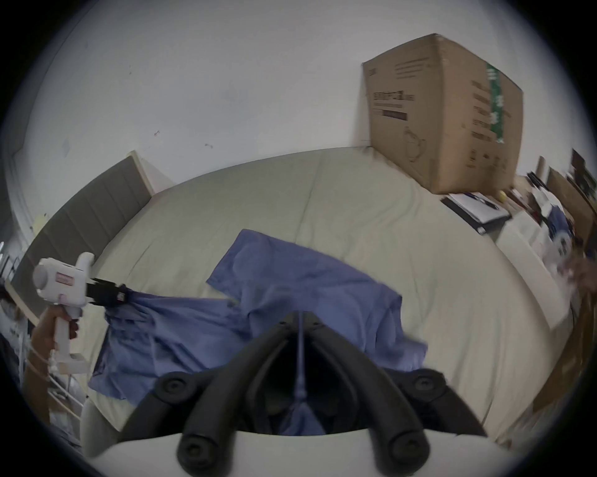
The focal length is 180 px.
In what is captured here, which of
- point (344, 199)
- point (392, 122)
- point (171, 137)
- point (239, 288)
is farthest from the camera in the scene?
point (171, 137)

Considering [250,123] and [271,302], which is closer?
[271,302]

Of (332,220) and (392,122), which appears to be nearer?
(332,220)

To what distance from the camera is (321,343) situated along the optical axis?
0.072 metres

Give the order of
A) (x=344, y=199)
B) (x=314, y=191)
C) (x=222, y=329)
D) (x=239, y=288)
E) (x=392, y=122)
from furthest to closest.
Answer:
1. (x=392, y=122)
2. (x=314, y=191)
3. (x=344, y=199)
4. (x=239, y=288)
5. (x=222, y=329)

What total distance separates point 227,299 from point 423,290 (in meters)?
0.325

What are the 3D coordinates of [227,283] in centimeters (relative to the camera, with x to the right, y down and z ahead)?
(-12.5, 7.8, 29.0)

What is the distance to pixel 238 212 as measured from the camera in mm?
493

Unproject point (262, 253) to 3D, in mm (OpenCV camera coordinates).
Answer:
(-68, 28, 333)

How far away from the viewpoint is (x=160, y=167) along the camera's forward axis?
908 millimetres

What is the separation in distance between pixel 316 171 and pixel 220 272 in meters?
0.501

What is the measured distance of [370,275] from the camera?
0.889ft

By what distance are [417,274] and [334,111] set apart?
91.3 centimetres

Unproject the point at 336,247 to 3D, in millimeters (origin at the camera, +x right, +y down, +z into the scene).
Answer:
(73, 16, 331)

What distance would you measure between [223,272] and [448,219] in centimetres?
52.7

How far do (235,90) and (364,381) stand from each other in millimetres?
1106

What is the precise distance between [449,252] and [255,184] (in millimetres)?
632

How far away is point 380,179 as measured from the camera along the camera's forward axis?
525 mm

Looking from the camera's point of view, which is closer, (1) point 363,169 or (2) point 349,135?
(1) point 363,169

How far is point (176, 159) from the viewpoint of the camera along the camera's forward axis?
0.896 metres

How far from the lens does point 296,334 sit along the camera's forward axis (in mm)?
85

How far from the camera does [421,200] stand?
407mm

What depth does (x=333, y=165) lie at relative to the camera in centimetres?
67.1
